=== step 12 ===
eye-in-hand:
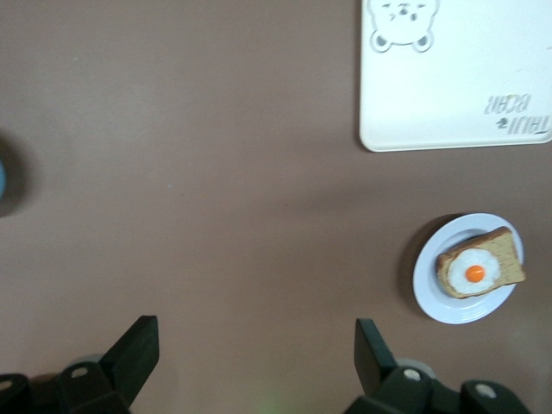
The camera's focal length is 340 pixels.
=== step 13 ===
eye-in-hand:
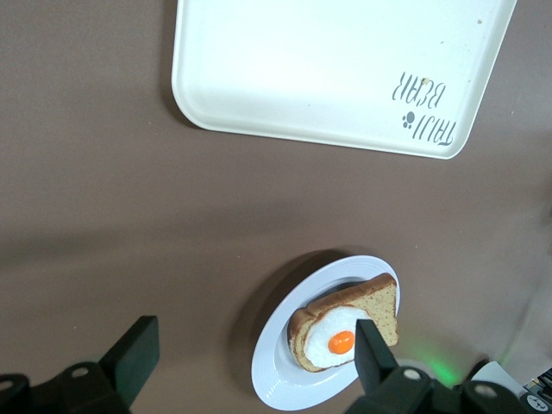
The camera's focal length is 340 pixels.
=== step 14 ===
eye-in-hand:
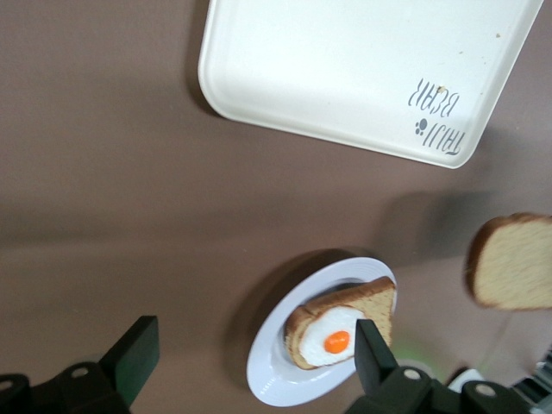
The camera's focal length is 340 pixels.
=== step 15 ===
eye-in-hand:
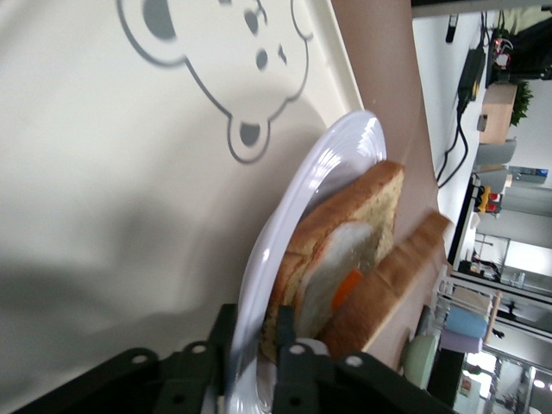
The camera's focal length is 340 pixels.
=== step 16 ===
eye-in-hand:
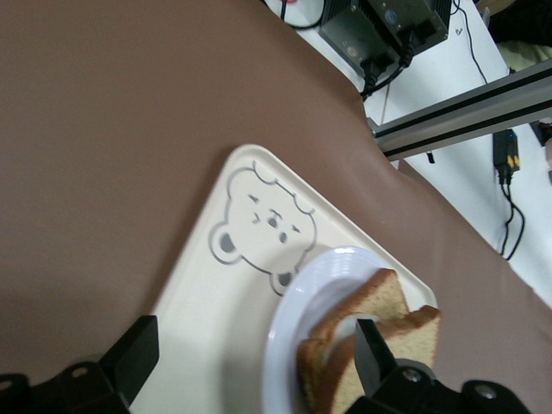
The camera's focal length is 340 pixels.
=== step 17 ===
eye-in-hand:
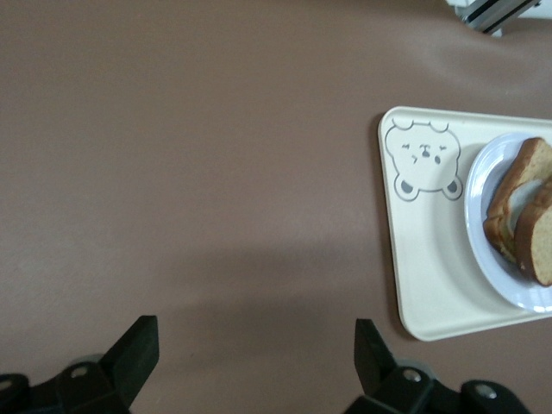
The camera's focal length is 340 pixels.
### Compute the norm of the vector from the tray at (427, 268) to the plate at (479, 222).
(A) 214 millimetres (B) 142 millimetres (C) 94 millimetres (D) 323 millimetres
(C) 94 millimetres

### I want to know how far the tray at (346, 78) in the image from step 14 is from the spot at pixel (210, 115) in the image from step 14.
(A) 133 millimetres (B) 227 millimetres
(A) 133 millimetres

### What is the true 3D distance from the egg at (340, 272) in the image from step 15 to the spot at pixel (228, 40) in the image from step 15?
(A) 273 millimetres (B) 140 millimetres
(B) 140 millimetres

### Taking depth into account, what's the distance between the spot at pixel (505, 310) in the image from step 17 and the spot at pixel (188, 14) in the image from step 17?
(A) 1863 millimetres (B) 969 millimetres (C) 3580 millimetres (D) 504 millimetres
(D) 504 millimetres

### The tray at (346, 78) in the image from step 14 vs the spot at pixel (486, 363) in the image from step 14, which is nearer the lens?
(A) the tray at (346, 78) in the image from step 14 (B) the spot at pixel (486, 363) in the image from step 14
(A) the tray at (346, 78) in the image from step 14

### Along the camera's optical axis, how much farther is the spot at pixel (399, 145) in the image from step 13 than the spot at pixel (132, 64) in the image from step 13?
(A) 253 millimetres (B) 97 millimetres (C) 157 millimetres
(C) 157 millimetres

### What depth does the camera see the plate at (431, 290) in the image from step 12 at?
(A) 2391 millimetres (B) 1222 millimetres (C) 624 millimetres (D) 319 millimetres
(C) 624 millimetres

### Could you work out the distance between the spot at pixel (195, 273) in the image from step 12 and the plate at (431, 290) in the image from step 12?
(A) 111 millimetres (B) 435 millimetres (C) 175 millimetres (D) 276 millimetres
(B) 435 millimetres

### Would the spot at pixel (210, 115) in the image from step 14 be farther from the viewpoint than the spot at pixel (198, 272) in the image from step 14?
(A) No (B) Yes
(A) No

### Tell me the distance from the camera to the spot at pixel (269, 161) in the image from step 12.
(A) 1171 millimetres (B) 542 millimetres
(B) 542 millimetres

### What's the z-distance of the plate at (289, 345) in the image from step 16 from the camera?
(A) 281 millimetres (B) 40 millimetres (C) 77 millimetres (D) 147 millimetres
(A) 281 millimetres

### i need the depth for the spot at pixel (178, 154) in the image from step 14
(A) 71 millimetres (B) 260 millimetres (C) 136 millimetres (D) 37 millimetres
(B) 260 millimetres

